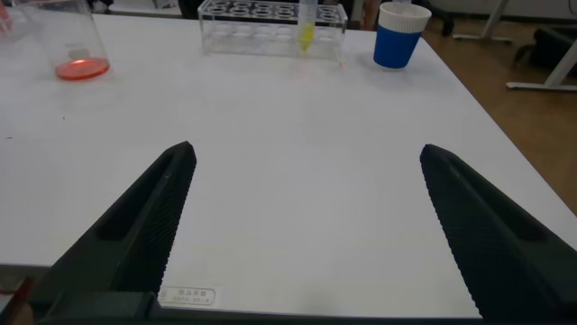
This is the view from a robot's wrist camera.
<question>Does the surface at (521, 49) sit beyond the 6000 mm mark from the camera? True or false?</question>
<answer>False.</answer>
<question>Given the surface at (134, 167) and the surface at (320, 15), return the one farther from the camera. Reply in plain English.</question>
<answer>The surface at (320, 15) is deeper.</answer>
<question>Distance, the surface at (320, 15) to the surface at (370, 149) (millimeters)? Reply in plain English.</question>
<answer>~304 mm</answer>
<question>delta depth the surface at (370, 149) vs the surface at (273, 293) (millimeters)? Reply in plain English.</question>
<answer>That's about 128 mm.</answer>
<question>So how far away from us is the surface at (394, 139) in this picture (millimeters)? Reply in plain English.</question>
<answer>359 mm or so.</answer>
